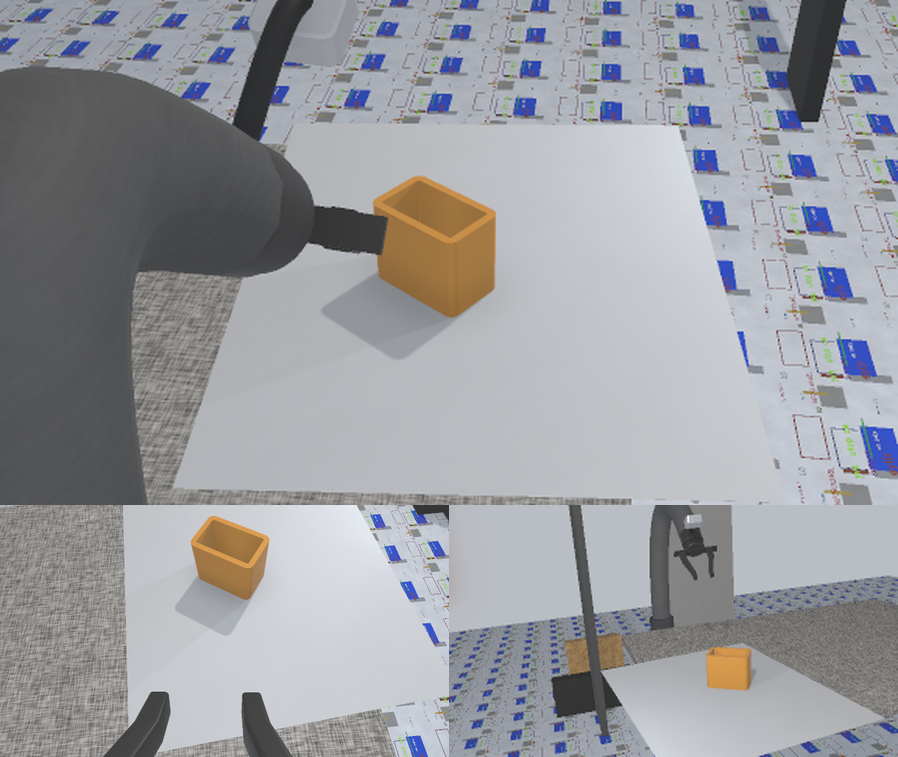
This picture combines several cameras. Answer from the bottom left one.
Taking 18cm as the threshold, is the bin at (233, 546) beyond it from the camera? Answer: yep
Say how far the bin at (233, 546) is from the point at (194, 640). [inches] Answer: approximately 6.4in
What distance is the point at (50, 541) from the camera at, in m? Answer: approximately 0.485m
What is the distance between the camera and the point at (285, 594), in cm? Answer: approximately 41.3cm
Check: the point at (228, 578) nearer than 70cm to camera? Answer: yep
